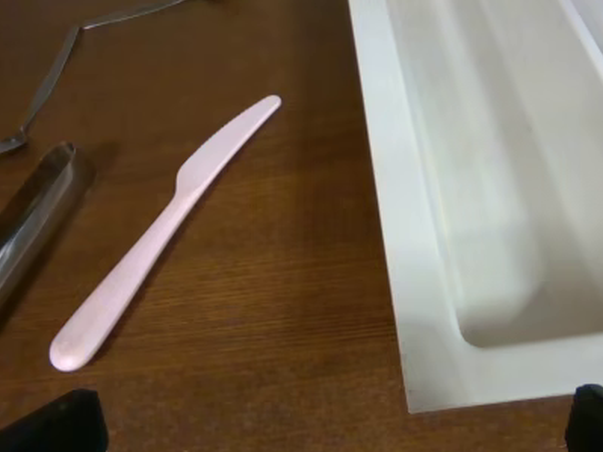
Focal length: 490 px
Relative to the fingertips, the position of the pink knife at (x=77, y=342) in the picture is higher.
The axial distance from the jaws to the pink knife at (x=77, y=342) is 10 centimeters.
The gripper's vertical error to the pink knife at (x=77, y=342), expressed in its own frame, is 6 centimeters down.
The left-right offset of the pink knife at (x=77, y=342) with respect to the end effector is 12 centimeters left.
